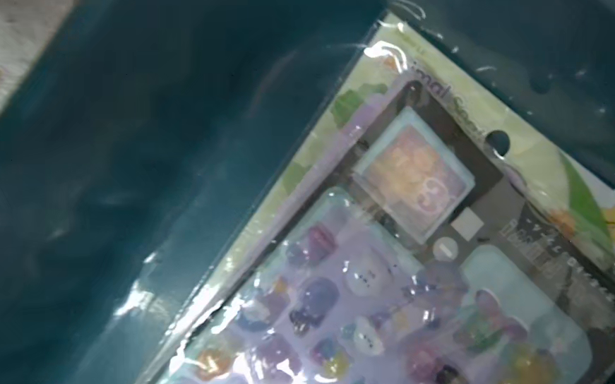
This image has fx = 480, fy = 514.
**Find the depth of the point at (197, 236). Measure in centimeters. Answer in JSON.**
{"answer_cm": 15.6}

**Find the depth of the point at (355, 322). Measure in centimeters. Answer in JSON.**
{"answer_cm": 14.6}

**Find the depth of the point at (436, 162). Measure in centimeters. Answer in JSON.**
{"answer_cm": 14.3}

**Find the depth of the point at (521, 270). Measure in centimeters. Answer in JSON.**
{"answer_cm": 13.8}

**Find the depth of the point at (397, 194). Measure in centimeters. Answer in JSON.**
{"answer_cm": 14.4}

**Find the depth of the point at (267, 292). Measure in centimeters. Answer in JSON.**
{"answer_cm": 15.2}

